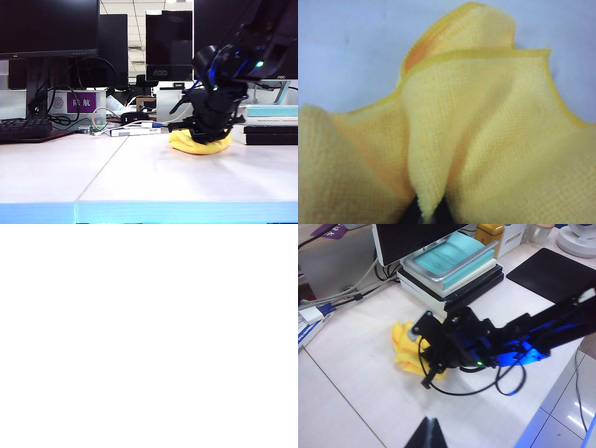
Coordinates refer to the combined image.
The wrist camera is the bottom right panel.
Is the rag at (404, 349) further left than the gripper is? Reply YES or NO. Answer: YES
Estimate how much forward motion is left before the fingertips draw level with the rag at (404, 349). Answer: 0.358 m
